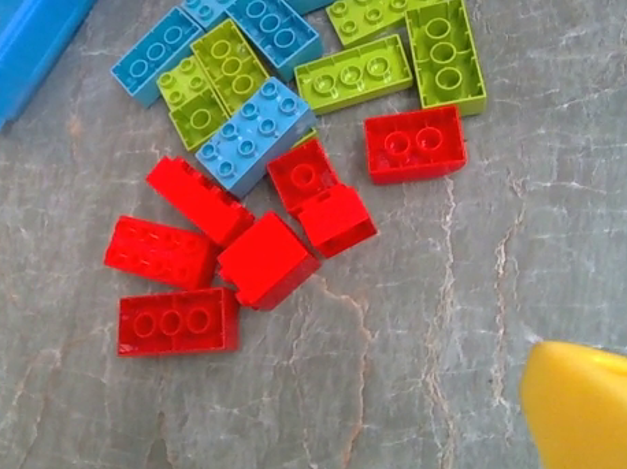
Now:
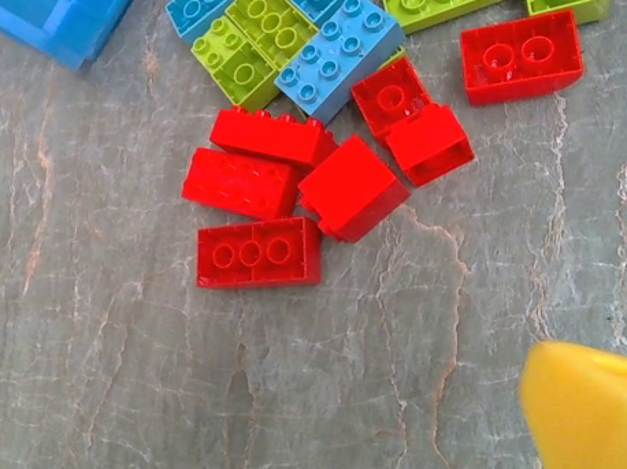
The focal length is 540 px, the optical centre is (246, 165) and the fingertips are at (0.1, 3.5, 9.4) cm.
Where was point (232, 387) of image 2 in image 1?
[150, 456]
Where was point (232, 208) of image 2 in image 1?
[153, 276]
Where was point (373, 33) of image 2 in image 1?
[287, 117]
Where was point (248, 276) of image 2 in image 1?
[168, 345]
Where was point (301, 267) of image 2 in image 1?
[220, 336]
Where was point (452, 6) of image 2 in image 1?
[358, 92]
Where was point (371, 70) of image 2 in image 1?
[286, 148]
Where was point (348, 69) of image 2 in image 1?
[264, 148]
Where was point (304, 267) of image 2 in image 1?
[223, 336]
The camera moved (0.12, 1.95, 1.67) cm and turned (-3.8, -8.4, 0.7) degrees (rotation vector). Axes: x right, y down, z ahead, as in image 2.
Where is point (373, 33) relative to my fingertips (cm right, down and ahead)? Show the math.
Match in image 1: (287, 117)
Lens distortion: small
With the camera's turn undone = (287, 117) rotated by (3.8, 8.4, -0.7) degrees = (368, 78)
Shift in y = 78 − 33 = 45 px
Pixels from centre = 78 − 165 = -87 px
Depth = (focal length × move down − pixels from centre × move ahead) / shift = (540 × 1.95 − (-87) × 1.67) / 45 = (1053 − (-145.29)) / 45 = 1198.29 / 45 = 26.6 cm
Right of the camera = (x − centre x) × depth / focal length = (373 − 246) × 26.6 / 540 = 6.3 cm
Down from the camera = (y − centre y) × depth / focal length = (33 − 165) × 26.6 / 540 = -6.5 cm
Offset = (right, down, depth) − fingertips = (6.3, -6.5, 26.6) − (0.1, 3.5, 9.4) = (6.2, -10.0, 17.2) cm
Between the fingers? no
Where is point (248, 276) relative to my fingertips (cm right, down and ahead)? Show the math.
Match in image 1: (168, 345)
Lens distortion: small
With the camera's turn undone = (168, 345) rotated by (3.8, 8.4, -0.7) degrees = (250, 305)
Shift in y = 305 − 276 = 29 px
Pixels from centre = 305 − 165 = 140 px
Depth = (focal length × move down − pixels from centre × move ahead) / shift = (540 × 1.95 − 140 × 1.67) / 29 = (1053 − 233.8) / 29 = 819.2 / 29 = 28.2 cm
Right of the camera = (x − centre x) × depth / focal length = (248 − 246) × 28.2 / 540 = 0.1 cm
Down from the camera = (y − centre y) × depth / focal length = (276 − 165) × 28.2 / 540 = 5.8 cm
Offset = (right, down, depth) − fingertips = (0.1, 5.8, 28.2) − (0.1, 3.5, 9.4) = (0.0, 2.3, 18.8) cm
Between the fingers? no
